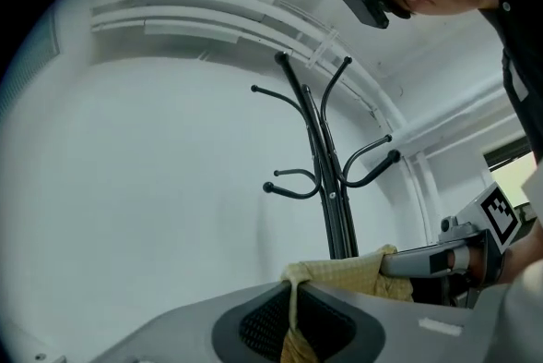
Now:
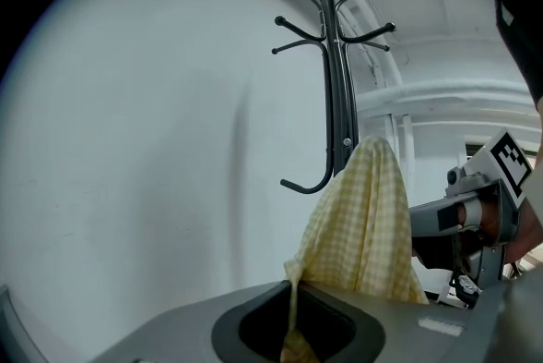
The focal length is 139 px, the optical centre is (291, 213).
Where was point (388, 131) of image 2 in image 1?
[405, 174]
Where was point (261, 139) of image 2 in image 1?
[283, 242]
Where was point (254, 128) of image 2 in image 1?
[276, 235]
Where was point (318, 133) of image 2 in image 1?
hidden
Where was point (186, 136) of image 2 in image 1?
[218, 261]
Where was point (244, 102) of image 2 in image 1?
[262, 212]
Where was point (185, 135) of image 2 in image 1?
[217, 261]
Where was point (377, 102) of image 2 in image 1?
[386, 151]
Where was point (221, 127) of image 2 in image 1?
[247, 245]
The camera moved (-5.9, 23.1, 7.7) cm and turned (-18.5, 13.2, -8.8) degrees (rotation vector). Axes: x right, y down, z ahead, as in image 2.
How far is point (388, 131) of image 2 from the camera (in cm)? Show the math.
In image 1: (405, 174)
Lens distortion: too large to triangulate
Estimated depth: about 113.8 cm
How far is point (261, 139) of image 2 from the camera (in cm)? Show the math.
In image 1: (283, 242)
Lens distortion: too large to triangulate
Estimated depth: about 54.9 cm
